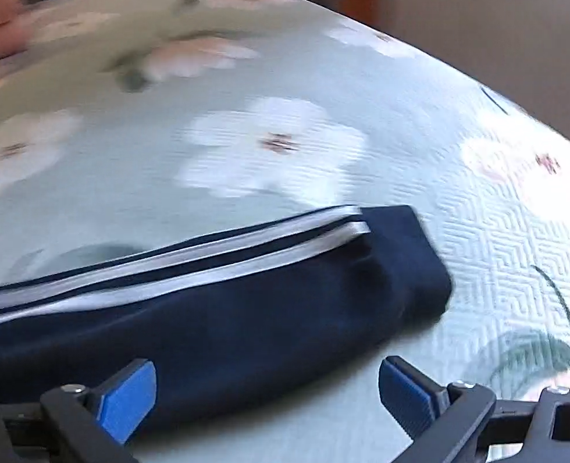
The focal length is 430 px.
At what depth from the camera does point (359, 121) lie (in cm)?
49.8

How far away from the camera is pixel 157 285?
314 mm

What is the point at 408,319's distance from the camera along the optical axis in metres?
0.294

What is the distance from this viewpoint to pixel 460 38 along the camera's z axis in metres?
1.227

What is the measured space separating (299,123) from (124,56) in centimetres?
37.8

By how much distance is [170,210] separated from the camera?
1.271 feet

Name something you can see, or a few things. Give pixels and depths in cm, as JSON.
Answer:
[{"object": "cuff", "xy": [414, 272], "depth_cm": 30.1}, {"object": "bedspread", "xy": [554, 260], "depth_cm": 34.6}]

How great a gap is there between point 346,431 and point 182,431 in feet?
0.337

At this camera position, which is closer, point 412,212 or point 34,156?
point 412,212

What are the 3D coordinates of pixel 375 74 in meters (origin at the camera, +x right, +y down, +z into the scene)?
(0.133, -0.230, 0.595)

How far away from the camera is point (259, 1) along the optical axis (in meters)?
0.864

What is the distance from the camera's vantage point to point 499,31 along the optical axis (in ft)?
3.568

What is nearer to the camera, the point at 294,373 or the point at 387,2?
the point at 294,373

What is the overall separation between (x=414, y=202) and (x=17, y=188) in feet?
1.386

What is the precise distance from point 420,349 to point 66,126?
49.2cm

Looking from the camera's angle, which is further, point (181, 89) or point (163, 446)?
point (181, 89)

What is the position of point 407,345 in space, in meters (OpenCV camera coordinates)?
(0.087, 0.079, 0.288)

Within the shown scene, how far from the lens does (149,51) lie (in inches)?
26.31
